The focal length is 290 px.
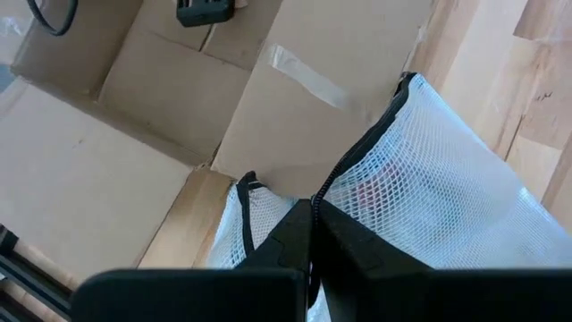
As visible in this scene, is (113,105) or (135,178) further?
(113,105)

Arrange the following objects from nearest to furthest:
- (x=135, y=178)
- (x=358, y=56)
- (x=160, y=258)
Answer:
1. (x=358, y=56)
2. (x=135, y=178)
3. (x=160, y=258)

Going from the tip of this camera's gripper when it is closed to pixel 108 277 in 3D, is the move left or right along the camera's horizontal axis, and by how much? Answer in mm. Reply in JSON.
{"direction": "left", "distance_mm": 32}

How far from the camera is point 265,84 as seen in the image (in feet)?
0.781

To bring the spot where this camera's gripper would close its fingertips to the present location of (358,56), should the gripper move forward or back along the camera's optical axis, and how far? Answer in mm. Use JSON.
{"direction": "forward", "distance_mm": 116}

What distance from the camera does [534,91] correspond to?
0.311 meters

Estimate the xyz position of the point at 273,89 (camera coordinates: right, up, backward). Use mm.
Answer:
(-12, 60, -236)

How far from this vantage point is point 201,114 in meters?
0.384

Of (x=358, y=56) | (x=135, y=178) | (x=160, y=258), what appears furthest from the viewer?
(x=160, y=258)

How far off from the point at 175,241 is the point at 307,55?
0.918 feet

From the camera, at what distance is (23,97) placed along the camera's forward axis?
12.44 inches

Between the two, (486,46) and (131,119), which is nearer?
(486,46)

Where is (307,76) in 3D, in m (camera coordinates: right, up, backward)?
(0.015, 0.070, -0.232)

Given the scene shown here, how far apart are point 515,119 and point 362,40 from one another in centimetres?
21.2

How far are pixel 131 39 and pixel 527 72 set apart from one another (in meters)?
0.510

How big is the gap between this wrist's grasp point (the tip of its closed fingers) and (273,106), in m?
0.142

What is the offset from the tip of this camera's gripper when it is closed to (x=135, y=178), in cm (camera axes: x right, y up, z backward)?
(-15.7, 0.5, -16.7)

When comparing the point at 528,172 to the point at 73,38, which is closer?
the point at 528,172

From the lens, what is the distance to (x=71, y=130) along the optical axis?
0.297 m

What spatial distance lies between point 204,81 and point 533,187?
403mm

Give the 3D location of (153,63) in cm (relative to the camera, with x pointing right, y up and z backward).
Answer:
(-19.1, 14.3, -40.8)

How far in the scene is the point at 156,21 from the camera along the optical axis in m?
0.417

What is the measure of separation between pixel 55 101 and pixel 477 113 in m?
0.461

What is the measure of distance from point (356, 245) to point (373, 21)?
0.696 feet

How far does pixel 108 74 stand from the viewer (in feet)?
1.380

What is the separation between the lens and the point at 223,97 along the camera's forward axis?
380 millimetres

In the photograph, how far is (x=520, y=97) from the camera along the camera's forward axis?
12.31 inches
